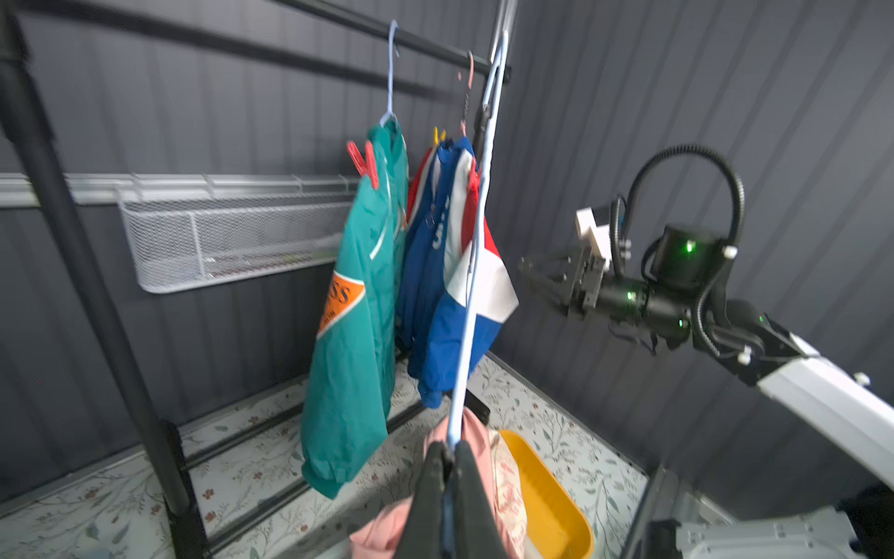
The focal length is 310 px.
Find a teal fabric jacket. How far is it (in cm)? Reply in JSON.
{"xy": [352, 365], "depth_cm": 37.7}
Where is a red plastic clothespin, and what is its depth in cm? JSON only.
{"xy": [364, 166], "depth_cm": 36.8}
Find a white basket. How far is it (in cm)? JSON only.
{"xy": [209, 241], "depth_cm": 44.7}
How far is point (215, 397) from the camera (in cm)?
68.6
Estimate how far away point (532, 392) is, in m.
0.89
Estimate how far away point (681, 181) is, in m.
0.62
